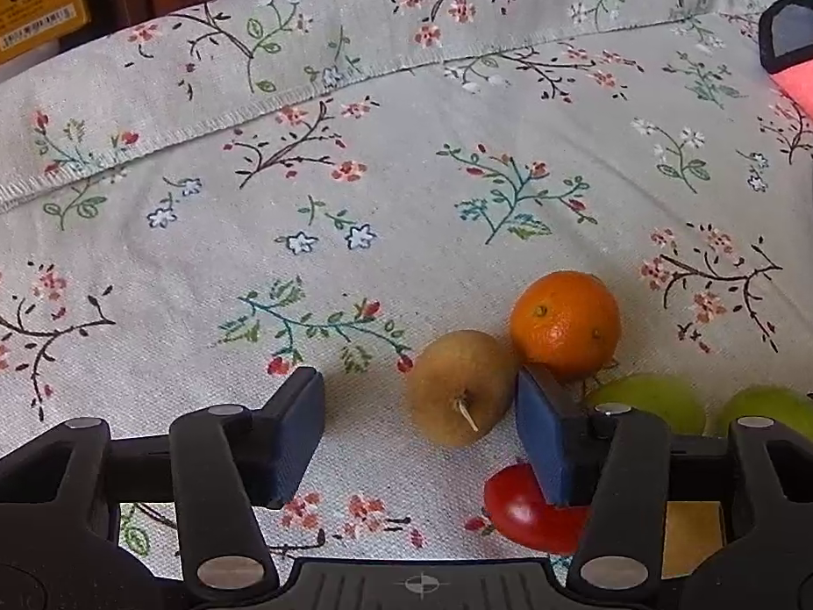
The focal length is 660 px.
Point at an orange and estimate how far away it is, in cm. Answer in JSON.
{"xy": [565, 325], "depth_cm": 16.3}
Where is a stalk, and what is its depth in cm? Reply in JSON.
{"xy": [464, 411], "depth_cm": 15.1}
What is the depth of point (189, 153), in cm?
22.3
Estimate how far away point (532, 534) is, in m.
0.138
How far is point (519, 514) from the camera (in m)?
0.139
